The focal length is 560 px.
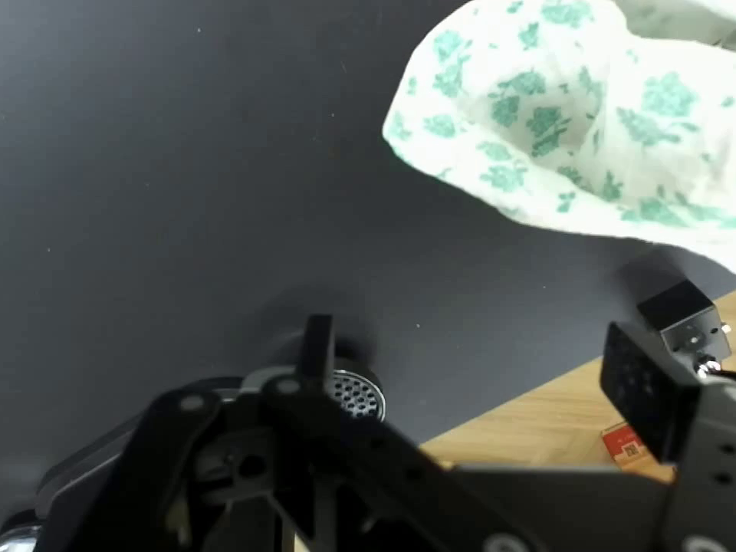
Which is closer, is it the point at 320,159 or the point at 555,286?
the point at 320,159

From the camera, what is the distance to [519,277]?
43.6 cm

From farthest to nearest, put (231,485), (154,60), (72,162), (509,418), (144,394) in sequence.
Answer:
(509,418)
(144,394)
(72,162)
(154,60)
(231,485)

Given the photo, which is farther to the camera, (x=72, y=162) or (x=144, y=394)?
(x=144, y=394)

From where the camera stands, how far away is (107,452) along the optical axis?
46.9 cm

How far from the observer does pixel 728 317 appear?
5.162 ft

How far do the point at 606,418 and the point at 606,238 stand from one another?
1.495 m

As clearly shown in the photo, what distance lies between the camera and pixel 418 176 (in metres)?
0.377

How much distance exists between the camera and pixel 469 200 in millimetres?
393

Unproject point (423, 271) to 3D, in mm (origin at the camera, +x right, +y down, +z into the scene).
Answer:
(42, -4, 422)

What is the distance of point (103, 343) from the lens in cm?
42.5

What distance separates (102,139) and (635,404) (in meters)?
0.322

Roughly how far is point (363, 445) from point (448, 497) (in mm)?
18

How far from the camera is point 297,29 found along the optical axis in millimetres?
318

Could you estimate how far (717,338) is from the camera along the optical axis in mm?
444

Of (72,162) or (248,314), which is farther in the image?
(248,314)

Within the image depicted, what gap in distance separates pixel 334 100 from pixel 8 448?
1.307 feet

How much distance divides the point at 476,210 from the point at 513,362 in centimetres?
15.9

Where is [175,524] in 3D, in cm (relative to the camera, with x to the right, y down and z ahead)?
(-2.9, 3.7, 8.4)

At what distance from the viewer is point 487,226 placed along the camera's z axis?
0.407 m

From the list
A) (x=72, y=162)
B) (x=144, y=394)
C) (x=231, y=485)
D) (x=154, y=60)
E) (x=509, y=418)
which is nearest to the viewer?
(x=231, y=485)

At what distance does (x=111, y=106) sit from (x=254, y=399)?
0.904 ft

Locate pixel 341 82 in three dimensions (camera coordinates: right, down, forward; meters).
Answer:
(-0.016, -0.116, 0.337)
